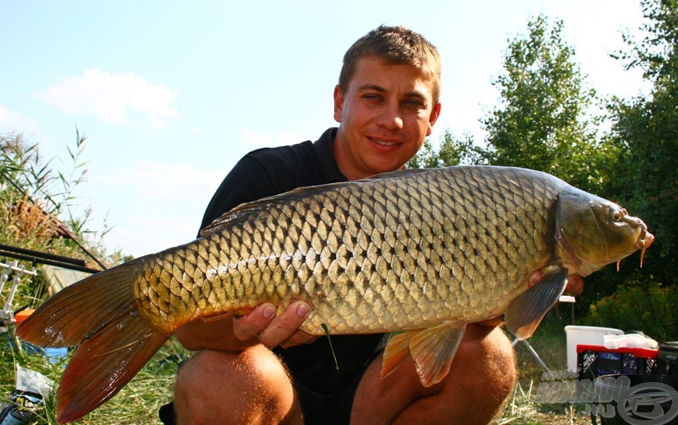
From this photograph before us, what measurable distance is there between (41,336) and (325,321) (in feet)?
2.21

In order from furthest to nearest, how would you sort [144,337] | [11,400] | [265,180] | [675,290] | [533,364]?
[675,290] → [533,364] → [11,400] → [265,180] → [144,337]

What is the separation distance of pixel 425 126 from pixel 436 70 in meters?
0.27

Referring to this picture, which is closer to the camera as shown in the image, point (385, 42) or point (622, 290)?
point (385, 42)

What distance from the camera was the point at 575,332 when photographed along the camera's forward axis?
13.3ft

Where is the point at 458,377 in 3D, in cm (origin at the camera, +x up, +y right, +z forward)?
(-55, 40, 205)

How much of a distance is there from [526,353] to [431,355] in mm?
4570

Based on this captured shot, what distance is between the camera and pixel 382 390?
6.83ft

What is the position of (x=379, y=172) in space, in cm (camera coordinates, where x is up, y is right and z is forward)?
(16, 16, 245)

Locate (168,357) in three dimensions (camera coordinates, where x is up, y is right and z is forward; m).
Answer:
(-0.97, -1.15, 4.15)

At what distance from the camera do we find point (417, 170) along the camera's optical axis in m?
1.74

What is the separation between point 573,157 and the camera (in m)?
14.4

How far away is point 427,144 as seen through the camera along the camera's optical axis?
1134 inches

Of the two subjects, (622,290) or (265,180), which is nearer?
(265,180)

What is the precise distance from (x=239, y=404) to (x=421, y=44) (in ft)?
5.03

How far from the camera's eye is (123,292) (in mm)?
1494

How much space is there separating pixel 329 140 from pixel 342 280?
1.05 m

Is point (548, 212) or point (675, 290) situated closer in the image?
point (548, 212)

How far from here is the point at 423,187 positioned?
1.68m

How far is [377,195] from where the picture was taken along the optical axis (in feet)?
5.39

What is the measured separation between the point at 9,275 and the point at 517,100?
13.9 m

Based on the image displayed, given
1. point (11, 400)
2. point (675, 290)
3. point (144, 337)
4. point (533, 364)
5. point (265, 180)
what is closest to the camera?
point (144, 337)

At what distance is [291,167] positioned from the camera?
2.28 m
